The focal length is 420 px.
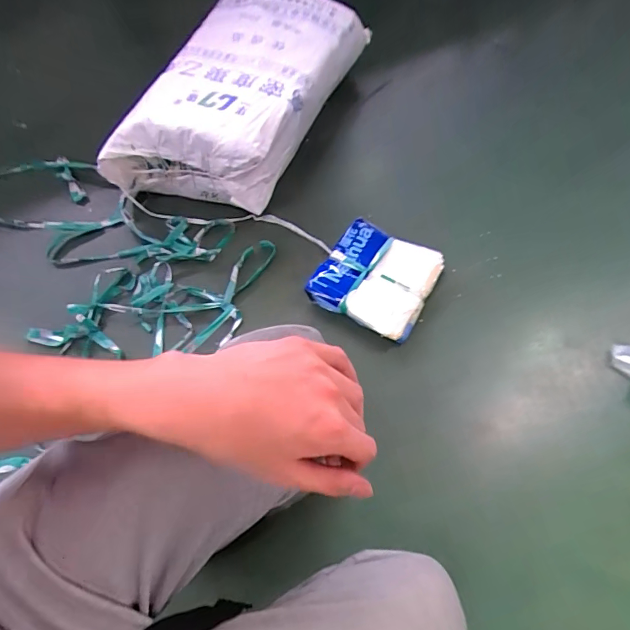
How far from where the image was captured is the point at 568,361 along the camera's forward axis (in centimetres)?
83.5

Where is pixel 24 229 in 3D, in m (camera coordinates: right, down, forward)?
(-0.671, -0.197, 0.980)

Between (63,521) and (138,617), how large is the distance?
0.110 meters

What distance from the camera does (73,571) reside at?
308 mm

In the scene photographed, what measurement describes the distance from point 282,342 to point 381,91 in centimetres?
145.7

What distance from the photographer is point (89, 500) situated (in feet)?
0.964

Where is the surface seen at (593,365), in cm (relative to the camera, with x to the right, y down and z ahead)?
(54.7, 9.8, 83.3)

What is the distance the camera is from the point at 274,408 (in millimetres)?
235

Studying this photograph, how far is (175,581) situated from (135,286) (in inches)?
27.29

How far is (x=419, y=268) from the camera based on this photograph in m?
0.893

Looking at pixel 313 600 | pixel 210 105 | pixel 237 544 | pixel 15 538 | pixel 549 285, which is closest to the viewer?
pixel 15 538

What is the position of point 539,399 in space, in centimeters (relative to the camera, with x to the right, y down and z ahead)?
(42.7, 16.2, 80.9)

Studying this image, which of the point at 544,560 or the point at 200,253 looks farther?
the point at 200,253

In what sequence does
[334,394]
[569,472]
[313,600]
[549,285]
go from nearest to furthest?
[334,394]
[313,600]
[569,472]
[549,285]

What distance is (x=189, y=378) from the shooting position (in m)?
0.247

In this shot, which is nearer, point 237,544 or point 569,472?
point 237,544

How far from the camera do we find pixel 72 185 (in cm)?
102.6

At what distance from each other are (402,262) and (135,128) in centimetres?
60.7

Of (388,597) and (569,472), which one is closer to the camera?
(388,597)

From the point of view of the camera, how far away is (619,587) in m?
0.668

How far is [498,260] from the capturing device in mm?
975

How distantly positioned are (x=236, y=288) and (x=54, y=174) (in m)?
0.563

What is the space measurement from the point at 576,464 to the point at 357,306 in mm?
488
